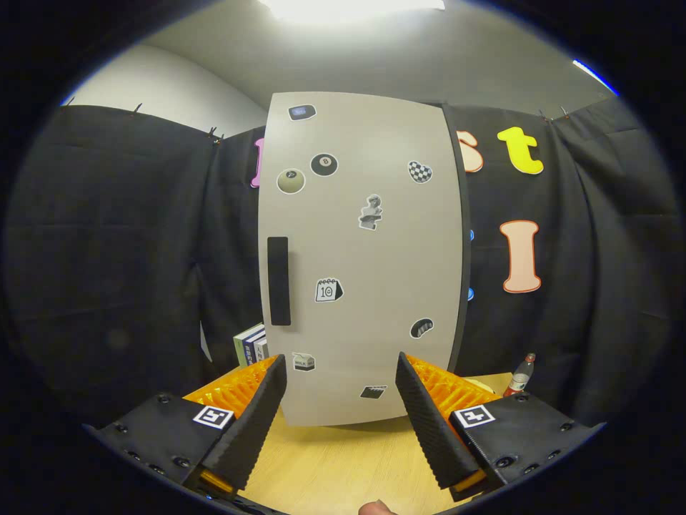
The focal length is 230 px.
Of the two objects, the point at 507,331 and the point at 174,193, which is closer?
the point at 507,331

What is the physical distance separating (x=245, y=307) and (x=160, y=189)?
71.4 centimetres

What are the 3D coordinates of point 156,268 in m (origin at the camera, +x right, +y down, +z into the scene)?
(-0.770, 0.042, 0.743)

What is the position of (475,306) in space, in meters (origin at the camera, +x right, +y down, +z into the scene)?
(0.439, 0.182, 0.672)

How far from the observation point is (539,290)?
0.577 m

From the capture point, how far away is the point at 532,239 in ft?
1.934

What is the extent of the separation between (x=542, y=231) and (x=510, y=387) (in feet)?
1.894

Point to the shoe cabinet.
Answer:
[361,257]

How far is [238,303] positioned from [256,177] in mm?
628

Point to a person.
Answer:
(376, 508)

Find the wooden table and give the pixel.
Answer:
(341, 465)

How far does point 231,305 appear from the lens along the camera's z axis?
3.043 ft

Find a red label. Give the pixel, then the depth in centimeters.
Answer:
[519, 379], 41.2 centimeters

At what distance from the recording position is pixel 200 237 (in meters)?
0.948

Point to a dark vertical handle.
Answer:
(278, 281)

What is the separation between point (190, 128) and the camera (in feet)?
2.663

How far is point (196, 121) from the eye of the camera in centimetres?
96.9

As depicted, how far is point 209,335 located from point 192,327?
0.095m

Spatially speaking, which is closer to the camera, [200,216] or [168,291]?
[168,291]

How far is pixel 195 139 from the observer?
33.89 inches

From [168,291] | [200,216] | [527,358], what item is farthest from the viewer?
[200,216]

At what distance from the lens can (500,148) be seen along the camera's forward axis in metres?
0.610
